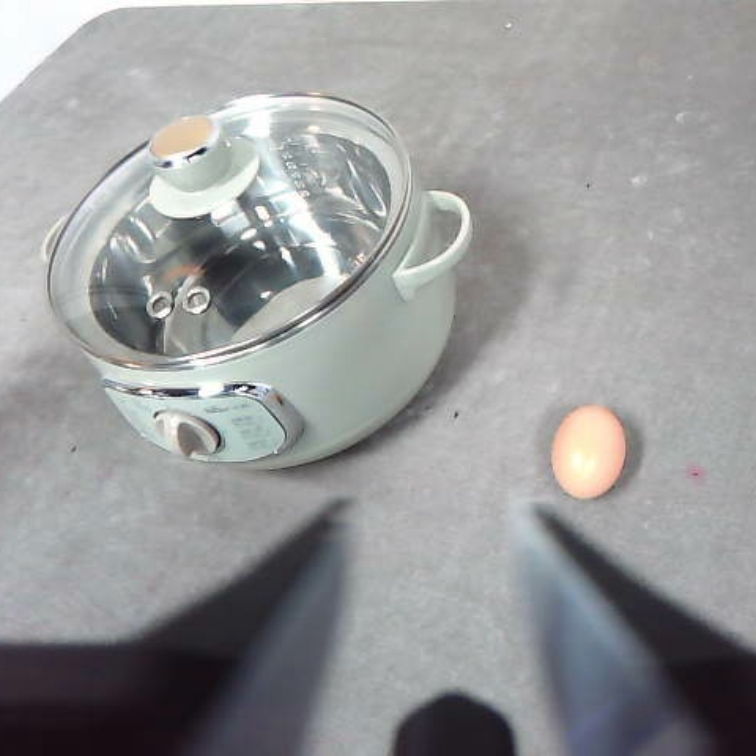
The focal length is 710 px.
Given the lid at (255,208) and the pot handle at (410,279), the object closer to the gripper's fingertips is the pot handle.
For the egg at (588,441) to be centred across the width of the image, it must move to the left.
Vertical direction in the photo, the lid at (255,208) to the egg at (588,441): down.
